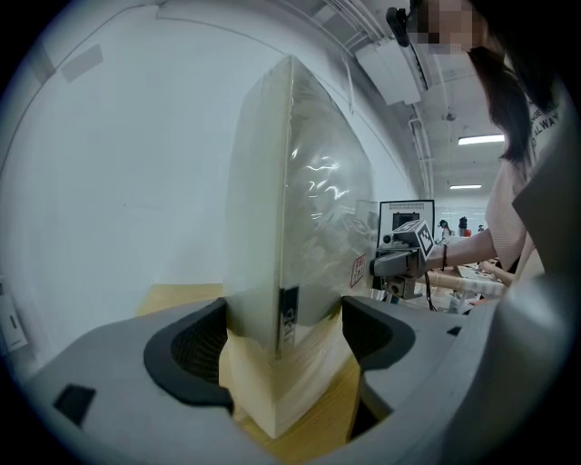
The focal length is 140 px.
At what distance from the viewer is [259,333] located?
96 millimetres

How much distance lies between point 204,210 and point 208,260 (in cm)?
16.0

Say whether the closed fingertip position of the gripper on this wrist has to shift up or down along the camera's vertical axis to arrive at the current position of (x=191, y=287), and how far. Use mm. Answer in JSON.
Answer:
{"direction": "down", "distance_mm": 121}

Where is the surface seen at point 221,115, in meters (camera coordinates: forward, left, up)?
(0.372, 0.249, 0.420)

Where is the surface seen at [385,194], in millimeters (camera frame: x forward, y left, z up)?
(1282, -1016, 407)

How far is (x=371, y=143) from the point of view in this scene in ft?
3.52

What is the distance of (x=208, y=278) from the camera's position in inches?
15.72

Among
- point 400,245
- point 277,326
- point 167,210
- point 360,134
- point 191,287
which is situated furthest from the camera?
point 360,134

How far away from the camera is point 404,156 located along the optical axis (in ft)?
6.84

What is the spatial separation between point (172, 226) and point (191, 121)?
35.0cm

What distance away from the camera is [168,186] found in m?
0.31

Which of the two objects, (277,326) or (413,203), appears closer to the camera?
(277,326)

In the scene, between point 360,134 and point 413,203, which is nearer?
point 413,203

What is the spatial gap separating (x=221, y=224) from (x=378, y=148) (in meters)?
1.63

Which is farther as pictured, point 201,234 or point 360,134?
point 360,134

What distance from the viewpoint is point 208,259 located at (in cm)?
39.7

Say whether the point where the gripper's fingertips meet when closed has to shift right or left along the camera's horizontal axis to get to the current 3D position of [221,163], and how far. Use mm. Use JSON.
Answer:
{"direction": "left", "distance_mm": 239}

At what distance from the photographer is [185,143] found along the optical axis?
0.32 metres

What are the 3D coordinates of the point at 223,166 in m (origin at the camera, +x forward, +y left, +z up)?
(0.407, 0.226, 0.221)

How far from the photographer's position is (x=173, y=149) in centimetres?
30.2

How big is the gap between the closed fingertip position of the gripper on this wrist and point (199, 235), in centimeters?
39.8

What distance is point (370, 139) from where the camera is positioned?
41.93 inches

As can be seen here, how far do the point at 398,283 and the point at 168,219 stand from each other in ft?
1.96

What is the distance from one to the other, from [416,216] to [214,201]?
112.3 centimetres

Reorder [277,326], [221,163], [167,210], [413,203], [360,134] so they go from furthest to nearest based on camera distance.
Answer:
[360,134]
[413,203]
[221,163]
[167,210]
[277,326]

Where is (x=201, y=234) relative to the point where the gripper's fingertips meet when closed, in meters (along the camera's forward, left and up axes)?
(0.270, 0.287, 0.046)

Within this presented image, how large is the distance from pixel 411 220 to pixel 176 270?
124.2 cm
